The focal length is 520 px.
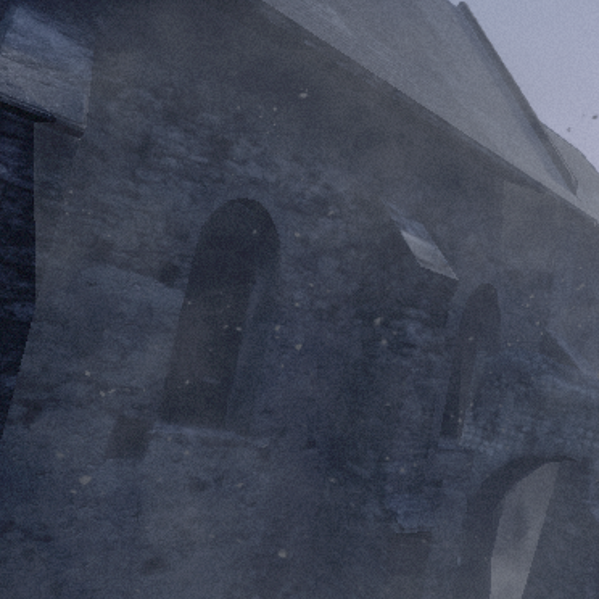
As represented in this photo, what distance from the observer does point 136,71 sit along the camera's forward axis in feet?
17.3

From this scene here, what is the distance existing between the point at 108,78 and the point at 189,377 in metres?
3.21

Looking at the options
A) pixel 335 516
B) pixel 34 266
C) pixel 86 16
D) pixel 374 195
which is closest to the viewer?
pixel 34 266

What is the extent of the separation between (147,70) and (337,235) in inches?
110

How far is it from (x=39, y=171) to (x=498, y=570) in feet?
29.2

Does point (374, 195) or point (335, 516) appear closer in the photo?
point (335, 516)

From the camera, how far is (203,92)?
5619 mm

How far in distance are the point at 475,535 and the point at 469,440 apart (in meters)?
1.46

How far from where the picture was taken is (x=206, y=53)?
221 inches

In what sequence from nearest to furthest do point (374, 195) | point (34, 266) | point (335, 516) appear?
1. point (34, 266)
2. point (335, 516)
3. point (374, 195)

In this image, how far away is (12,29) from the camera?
169 inches

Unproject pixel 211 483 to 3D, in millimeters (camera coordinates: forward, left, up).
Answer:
(5832, 935, -2024)

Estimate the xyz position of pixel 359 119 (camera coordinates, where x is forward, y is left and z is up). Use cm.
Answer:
(669, -82, 237)

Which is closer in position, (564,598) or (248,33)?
(248,33)

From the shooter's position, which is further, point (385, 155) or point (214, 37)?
point (385, 155)

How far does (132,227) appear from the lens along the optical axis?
5307mm

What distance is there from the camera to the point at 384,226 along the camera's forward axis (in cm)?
655

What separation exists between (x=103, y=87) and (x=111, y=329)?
2323 millimetres

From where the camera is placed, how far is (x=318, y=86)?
6342 mm

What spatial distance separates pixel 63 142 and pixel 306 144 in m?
3.09

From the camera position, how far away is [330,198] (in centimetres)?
650

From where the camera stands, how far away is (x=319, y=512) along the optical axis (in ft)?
21.4

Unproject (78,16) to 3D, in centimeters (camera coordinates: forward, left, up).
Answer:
(499, 203, 264)
